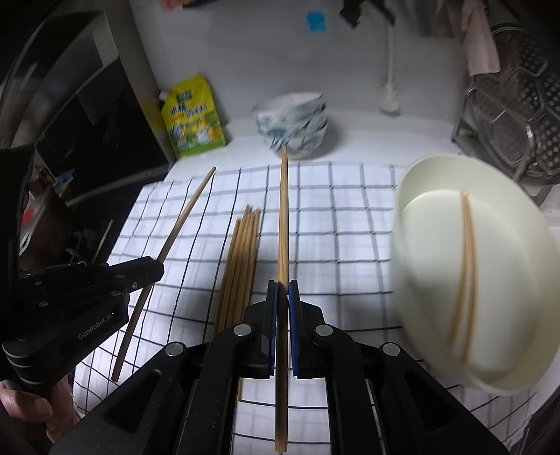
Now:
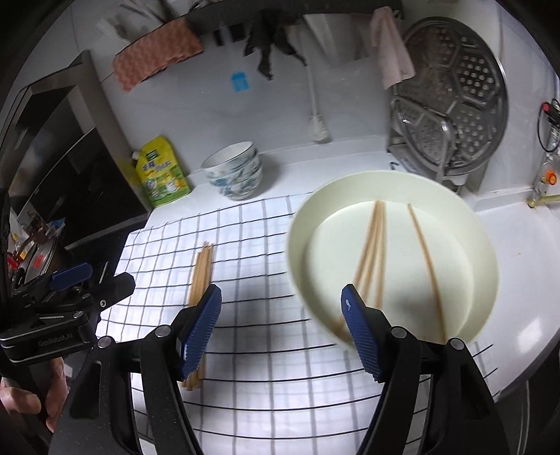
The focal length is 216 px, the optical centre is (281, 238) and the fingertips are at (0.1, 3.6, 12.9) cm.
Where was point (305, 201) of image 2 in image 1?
[404, 174]
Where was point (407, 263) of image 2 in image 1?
[497, 277]
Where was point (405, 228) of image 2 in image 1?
[492, 233]
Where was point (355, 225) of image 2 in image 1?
[445, 215]
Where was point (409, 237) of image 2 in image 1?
[497, 245]
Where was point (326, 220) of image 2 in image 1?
[412, 201]
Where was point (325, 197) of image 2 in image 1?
[418, 175]
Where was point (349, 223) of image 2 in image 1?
[439, 212]
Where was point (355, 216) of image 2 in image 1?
[443, 204]
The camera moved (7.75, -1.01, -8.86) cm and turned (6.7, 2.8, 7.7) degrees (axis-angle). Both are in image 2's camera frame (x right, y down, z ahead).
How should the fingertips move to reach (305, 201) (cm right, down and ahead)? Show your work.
Same point in image 1: (404, 174)
Lens distortion: too large to triangulate
Depth ≈ 28.9 cm
Right of the camera ≈ 3.3 cm
Down from the camera ≈ -5.1 cm
From the fingertips = (right, down, depth) − fingertips = (3.3, -5.1, 28.9) − (0.1, 3.6, 12.9) = (3.2, -8.7, 16.0) cm
Between the fingers? no
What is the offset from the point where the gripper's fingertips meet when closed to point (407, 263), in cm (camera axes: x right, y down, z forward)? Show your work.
Same point in image 1: (497, 277)
Lens distortion: too large to triangulate
Depth ≈ 25.7 cm
Right of the camera ≈ 17.3 cm
Down from the camera ≈ 3.3 cm
From the fingertips = (right, down, depth) − fingertips = (17.3, 3.3, 25.7) − (0.1, 3.6, 12.9) = (17.2, -0.3, 12.8) cm
Between the fingers? no
